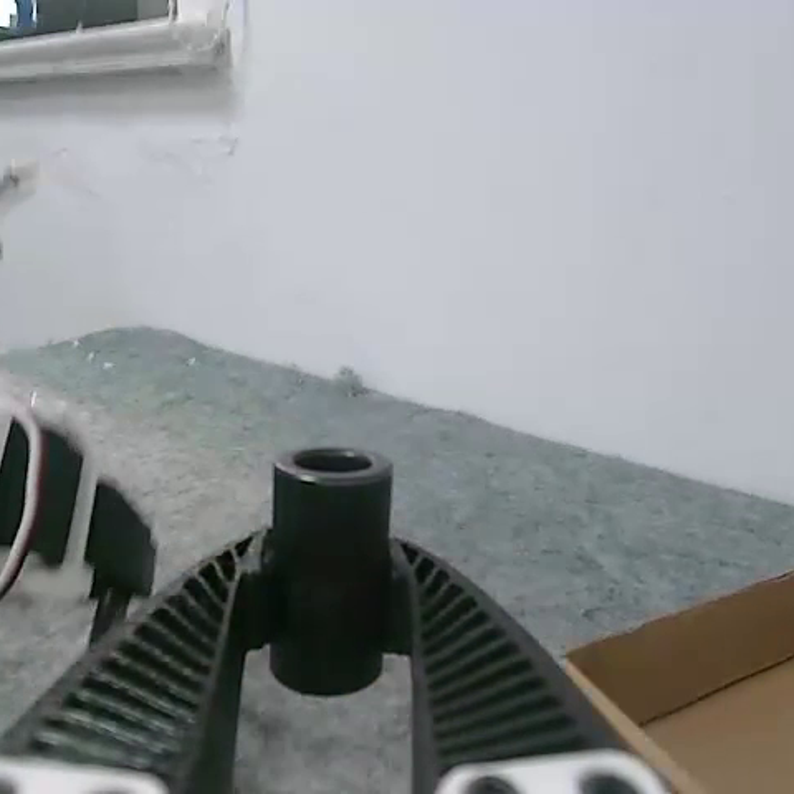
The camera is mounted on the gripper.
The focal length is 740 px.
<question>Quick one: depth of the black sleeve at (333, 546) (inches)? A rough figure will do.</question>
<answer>I'd estimate 4in.</answer>
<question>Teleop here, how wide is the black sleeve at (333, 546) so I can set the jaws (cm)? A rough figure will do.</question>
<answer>I'd put it at 2cm.</answer>
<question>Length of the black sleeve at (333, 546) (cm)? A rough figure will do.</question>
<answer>Estimated 4cm.</answer>
